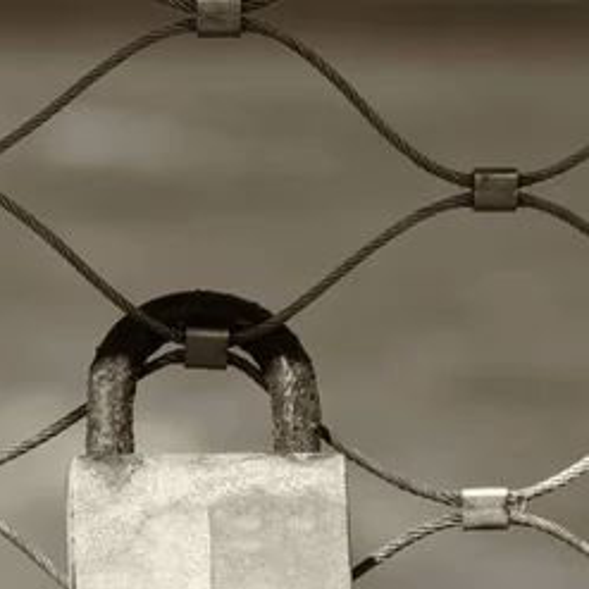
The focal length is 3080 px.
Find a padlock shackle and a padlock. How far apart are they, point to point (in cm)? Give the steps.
Padlock shackle: pixel (203, 315), depth ≈ 45.9 cm
Padlock: pixel (206, 521), depth ≈ 42.8 cm
Gap in the image plane ≈ 3.0 cm
Depth gap = 45.9 - 42.8 = 3.1 cm
Distance = √(gap in the image plane² + depth gap²) = √(3.0² + 3.1²) = 4.3 cm
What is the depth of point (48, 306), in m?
0.52
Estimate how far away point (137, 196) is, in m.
0.52
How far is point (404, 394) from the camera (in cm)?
51.4
